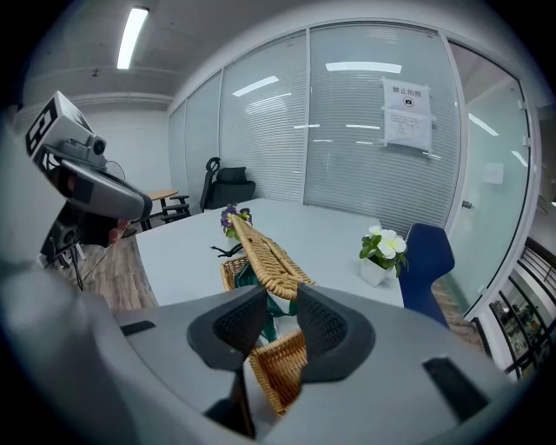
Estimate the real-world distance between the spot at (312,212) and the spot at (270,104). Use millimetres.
About 980 millimetres apart.
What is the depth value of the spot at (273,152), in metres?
Close to 1.03 metres.
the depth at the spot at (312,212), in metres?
0.85 metres.
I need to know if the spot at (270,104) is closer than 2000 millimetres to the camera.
Yes.
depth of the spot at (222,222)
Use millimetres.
357 millimetres from the camera.
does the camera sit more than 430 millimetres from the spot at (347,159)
Yes.
